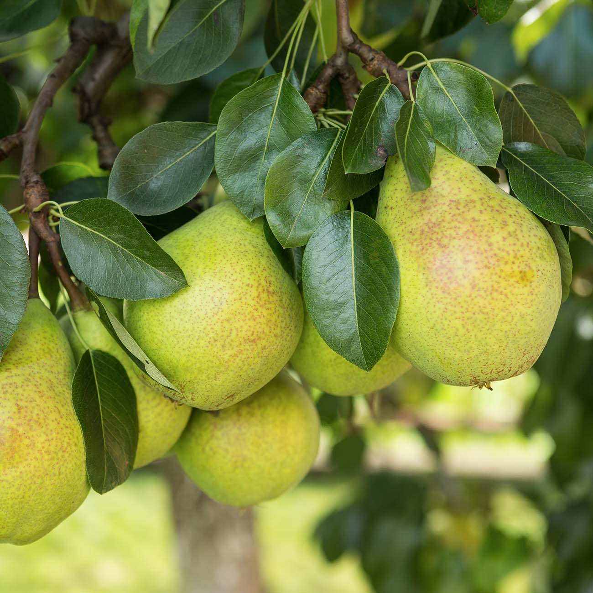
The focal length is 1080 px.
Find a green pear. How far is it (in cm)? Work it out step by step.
Position in the image: (468, 273)
Edge pixels: (436, 147), (502, 378)
Size in the image = √((502 − 436)² + (378 − 147)²) = 240 px
Physical size ≈ 9.3 cm
Depth = focal length × physical size ÷ size in the image = 1080 × 9.3 ÷ 240 = 41.9 cm
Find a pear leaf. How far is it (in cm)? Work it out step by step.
Position in the image: (352, 286)
Edge pixels: (343, 211), (363, 369)
Size in the image = √((363 − 343)² + (369 − 211)²) = 159 px
Physical size ≈ 6.2 cm
Depth = focal length × physical size ÷ size in the image = 1080 × 6.2 ÷ 159 = 42.1 cm
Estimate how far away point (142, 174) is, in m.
0.459
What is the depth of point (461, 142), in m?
0.430
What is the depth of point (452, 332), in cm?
41.6
